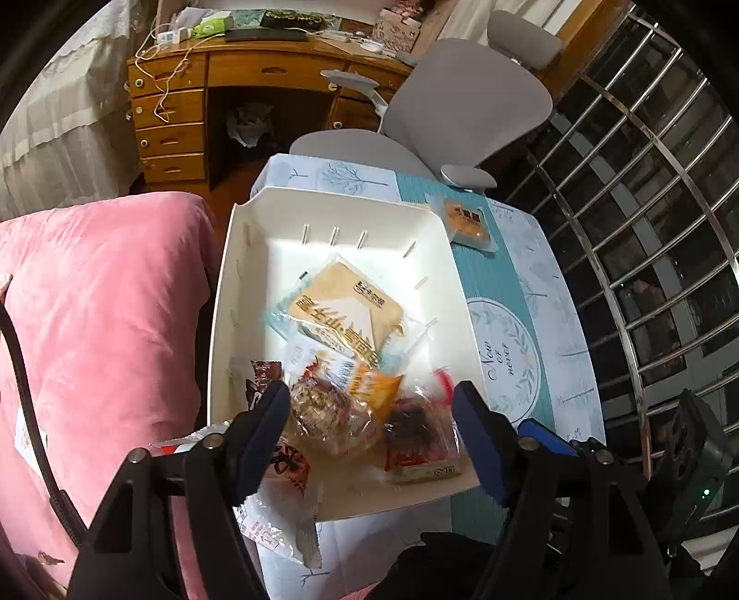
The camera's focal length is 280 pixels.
[request] Check whether the camera can see a white bin.
[reply] yep
